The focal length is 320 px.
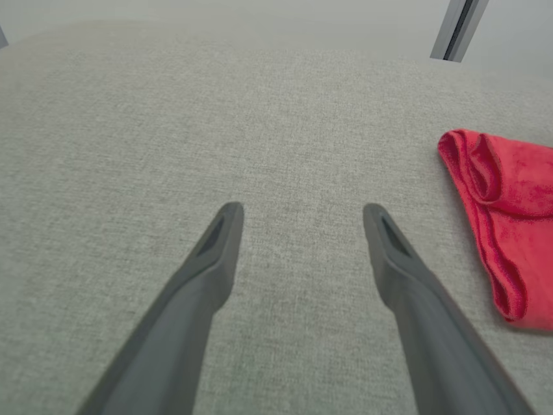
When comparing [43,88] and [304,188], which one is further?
[43,88]

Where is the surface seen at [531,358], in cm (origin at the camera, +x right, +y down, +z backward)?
(10.5, 6.3, -12.0)

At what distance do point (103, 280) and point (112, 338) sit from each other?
27mm

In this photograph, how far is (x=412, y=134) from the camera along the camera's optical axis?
0.716ft

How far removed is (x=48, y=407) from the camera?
116 mm

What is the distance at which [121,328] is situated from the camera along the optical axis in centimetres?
13.2

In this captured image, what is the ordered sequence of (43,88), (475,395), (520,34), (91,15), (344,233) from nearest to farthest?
(475,395), (344,233), (43,88), (520,34), (91,15)

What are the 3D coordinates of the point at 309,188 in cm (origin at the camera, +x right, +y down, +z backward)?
(1.9, -1.1, -17.9)

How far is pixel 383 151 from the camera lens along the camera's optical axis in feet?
0.666

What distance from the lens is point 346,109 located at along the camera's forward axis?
0.239 metres

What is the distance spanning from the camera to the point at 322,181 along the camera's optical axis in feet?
0.600

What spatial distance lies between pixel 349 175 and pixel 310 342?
0.321 ft

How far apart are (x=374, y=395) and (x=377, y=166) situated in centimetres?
12.5

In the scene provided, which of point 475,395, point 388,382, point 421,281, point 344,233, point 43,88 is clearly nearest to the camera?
point 475,395

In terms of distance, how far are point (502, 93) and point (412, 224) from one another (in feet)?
0.729

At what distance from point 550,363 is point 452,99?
0.221 metres

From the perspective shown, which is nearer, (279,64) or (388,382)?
(388,382)

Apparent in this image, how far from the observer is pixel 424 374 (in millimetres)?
63

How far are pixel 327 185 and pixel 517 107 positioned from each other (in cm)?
21.9

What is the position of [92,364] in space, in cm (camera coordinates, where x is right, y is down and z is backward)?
(-6.6, 5.7, -12.4)

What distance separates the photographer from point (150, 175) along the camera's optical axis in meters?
0.185

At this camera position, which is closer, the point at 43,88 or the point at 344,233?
the point at 344,233

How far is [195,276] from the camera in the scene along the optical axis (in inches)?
3.07
